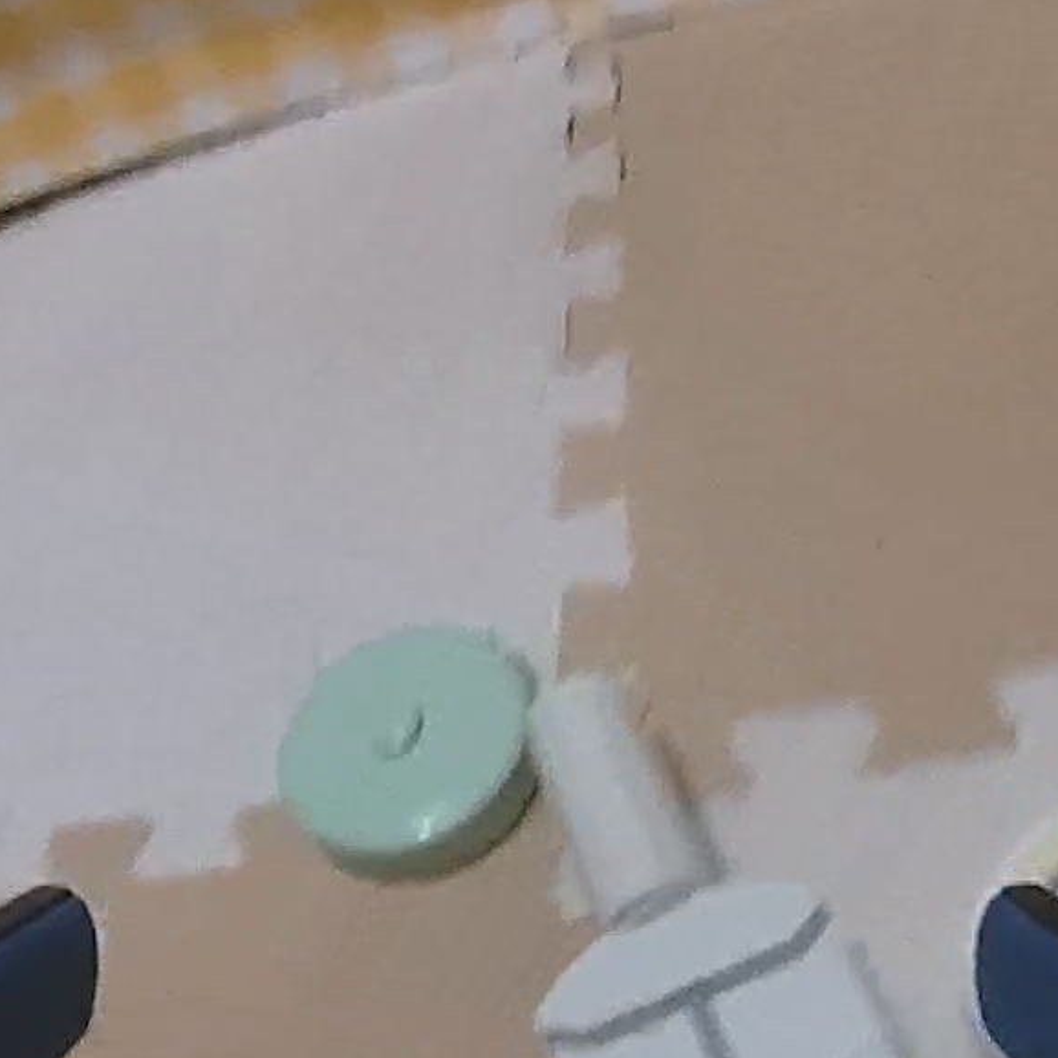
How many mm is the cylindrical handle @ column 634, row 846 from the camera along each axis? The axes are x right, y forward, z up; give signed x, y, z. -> (14, 205, -43)
